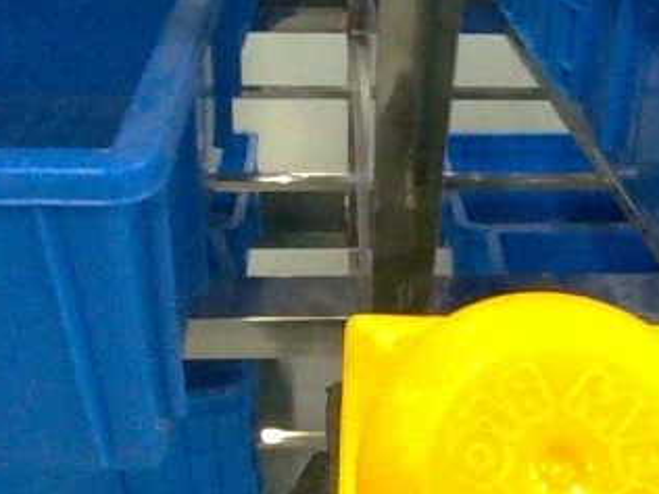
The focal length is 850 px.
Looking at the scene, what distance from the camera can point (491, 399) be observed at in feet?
0.215

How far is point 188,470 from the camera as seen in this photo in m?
0.846

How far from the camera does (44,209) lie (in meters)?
0.309

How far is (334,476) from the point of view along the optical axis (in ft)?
0.246

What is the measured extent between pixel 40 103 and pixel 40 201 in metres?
0.495

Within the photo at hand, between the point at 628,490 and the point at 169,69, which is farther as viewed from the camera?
the point at 169,69

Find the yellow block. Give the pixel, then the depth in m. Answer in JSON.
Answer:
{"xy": [543, 478], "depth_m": 0.063}

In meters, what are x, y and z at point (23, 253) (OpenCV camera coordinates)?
(-0.113, 0.003, 0.321)

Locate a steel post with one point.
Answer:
(416, 30)

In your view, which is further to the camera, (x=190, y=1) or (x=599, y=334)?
(x=190, y=1)

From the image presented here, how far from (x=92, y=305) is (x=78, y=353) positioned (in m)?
0.022

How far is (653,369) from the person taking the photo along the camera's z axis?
6.6cm

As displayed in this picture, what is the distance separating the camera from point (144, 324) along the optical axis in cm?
35.9

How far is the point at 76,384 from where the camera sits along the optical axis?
361mm

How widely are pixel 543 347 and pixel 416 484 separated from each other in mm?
15

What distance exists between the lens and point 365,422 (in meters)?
0.071

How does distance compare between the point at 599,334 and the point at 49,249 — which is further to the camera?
the point at 49,249

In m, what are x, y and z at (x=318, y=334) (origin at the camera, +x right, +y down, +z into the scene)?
(-0.008, 0.056, 0.536)

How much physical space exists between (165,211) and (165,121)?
42 millimetres
